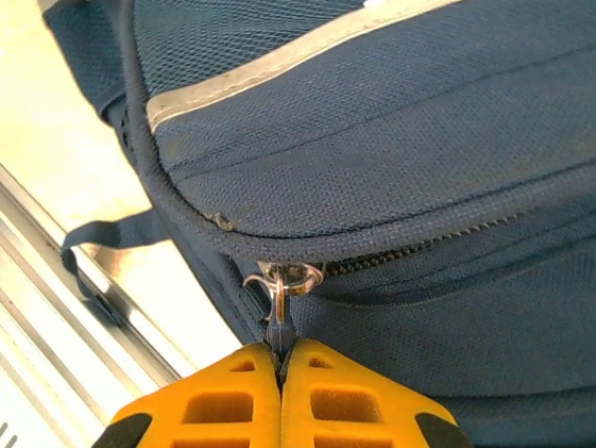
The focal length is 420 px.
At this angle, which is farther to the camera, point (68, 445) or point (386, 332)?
point (68, 445)

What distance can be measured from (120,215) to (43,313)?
0.089 metres

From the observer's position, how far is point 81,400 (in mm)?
259

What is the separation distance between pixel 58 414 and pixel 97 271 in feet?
0.319

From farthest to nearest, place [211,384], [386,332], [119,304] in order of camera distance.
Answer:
1. [119,304]
2. [386,332]
3. [211,384]

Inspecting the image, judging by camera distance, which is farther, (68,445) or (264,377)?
(68,445)

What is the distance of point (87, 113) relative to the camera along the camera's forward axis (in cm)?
25.7

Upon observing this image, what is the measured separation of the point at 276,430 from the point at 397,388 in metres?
0.023

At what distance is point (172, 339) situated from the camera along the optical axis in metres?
0.240

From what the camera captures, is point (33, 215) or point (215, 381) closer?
point (215, 381)

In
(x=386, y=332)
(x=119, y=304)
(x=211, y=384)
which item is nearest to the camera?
(x=211, y=384)

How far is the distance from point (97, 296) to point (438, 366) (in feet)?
0.672

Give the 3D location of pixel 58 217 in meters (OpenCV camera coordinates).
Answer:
(-0.155, -0.004, 0.264)

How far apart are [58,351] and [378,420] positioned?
0.264 metres

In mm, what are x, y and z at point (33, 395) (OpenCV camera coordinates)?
(-175, 113, 270)

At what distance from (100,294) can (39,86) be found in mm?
144

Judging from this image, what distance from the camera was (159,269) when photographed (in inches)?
9.56

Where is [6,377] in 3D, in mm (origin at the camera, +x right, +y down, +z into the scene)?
(-197, 104, 276)

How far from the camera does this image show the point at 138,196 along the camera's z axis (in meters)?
0.247

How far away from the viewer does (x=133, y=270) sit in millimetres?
248

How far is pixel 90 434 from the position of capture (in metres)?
0.257

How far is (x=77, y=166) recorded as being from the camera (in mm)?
260

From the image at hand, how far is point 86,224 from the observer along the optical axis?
252 millimetres
